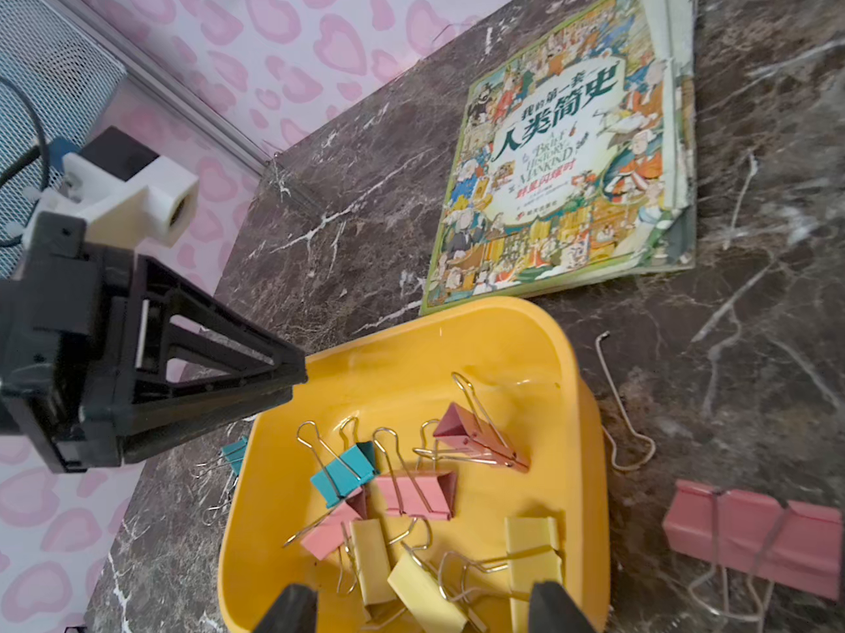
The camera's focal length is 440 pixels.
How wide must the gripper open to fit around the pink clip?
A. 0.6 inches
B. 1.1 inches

B

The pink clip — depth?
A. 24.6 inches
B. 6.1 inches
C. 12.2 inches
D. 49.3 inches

B

